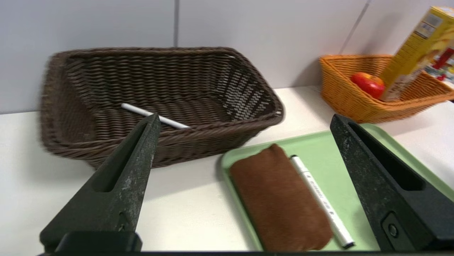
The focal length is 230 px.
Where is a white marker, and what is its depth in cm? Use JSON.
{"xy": [339, 230], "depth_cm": 30.2}
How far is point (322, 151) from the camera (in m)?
0.42
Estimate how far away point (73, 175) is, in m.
0.31
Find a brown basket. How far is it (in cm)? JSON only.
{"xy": [200, 85], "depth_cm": 44.9}
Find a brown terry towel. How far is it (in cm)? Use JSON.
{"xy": [291, 222], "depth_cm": 25.3}
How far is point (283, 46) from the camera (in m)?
0.48
